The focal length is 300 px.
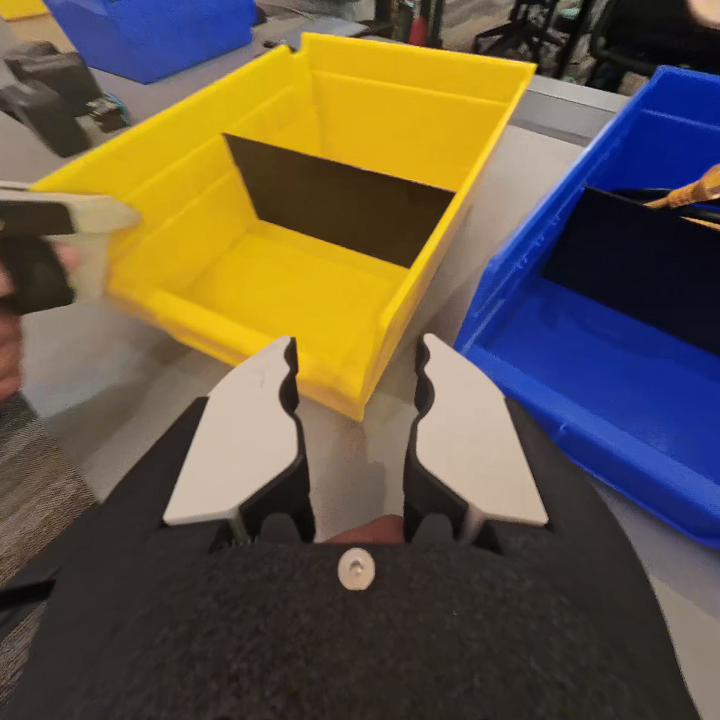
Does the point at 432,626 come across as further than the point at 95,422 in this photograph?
No

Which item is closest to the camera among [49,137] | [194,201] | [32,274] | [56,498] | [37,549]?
[32,274]

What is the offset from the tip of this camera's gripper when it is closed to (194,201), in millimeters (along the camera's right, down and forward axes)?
(-131, -116, 96)

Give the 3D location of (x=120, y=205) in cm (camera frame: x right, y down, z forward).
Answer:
(-14.9, -9.6, 18.8)

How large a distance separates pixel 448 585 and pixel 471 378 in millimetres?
64

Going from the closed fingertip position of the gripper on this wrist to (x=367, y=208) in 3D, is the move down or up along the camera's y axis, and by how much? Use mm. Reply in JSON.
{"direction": "up", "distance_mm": 108}

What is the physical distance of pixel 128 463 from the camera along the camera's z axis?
188 mm

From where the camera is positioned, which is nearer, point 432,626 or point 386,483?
point 432,626

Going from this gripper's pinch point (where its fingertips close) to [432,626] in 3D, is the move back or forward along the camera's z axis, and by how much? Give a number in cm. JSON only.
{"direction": "back", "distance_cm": 10.0}

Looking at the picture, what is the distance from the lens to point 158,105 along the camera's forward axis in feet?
1.569

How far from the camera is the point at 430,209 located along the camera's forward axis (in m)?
0.213

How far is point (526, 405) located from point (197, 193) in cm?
27.8

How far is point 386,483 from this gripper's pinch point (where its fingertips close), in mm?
93

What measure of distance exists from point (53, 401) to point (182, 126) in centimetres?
21.3

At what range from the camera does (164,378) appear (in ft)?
0.716

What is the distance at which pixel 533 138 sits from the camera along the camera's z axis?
386 mm

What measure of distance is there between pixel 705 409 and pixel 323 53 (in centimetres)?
42.3

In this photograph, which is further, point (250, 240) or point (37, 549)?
point (37, 549)

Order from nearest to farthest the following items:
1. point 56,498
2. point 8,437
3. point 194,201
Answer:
point 194,201 → point 56,498 → point 8,437

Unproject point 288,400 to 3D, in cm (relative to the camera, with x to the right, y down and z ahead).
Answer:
(-2.3, 1.3, 9.8)

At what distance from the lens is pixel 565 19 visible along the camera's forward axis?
7.797 feet

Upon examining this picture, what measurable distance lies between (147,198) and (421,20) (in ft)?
8.709

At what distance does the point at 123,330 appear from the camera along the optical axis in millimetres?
240

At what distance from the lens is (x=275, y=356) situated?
10.8cm

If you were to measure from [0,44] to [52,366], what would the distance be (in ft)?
3.205

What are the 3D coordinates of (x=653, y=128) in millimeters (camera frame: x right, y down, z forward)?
(245, -193, 252)

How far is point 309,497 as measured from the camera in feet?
0.567
